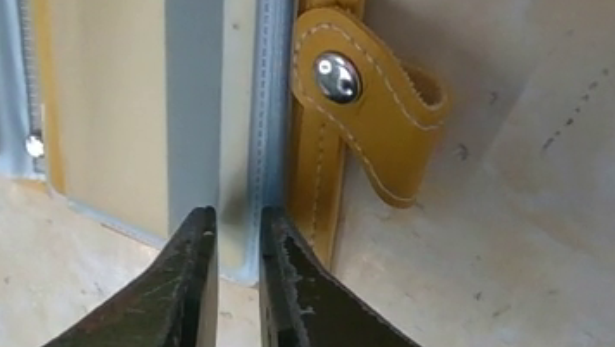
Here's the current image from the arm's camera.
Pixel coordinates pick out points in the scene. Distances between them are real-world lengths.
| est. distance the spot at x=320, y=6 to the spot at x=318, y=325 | 5.8 cm |
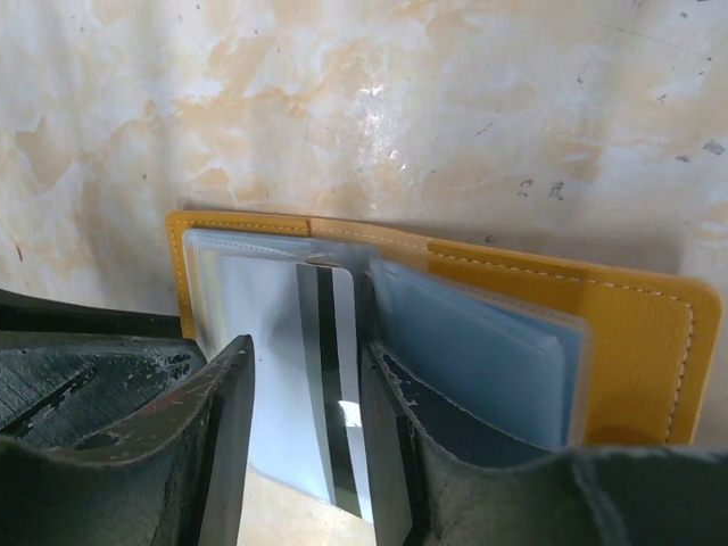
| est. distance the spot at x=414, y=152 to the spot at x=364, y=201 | 2.0 cm |
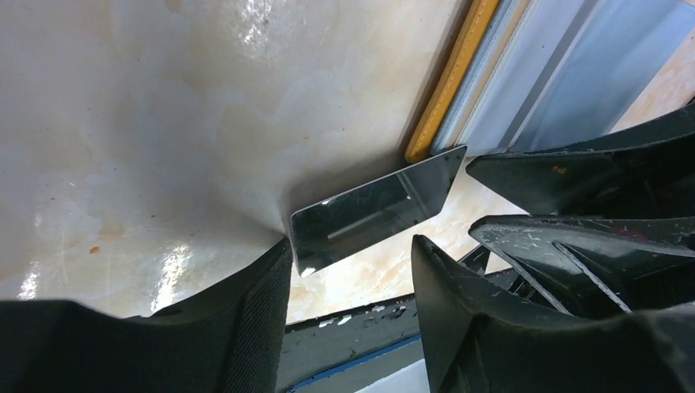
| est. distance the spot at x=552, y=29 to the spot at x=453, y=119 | 5.5 cm |
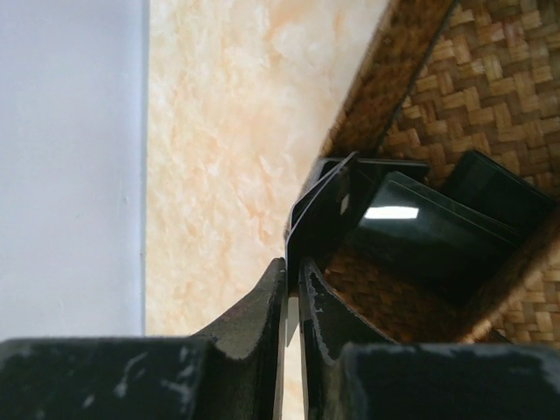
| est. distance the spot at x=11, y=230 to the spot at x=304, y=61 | 31.8 cm |
